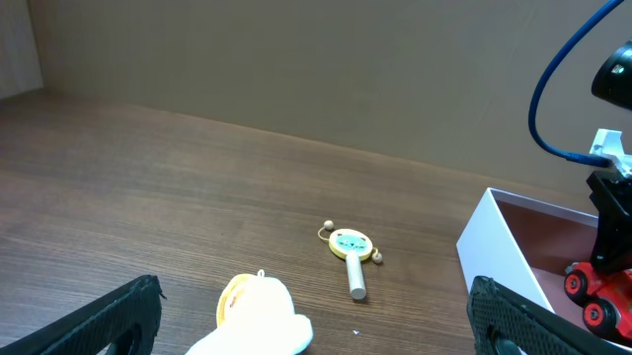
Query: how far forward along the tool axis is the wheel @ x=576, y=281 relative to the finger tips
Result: 195 millimeters
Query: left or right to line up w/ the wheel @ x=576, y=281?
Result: right
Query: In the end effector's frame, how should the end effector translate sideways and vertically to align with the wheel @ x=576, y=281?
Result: right: 287 millimeters; down: 185 millimeters
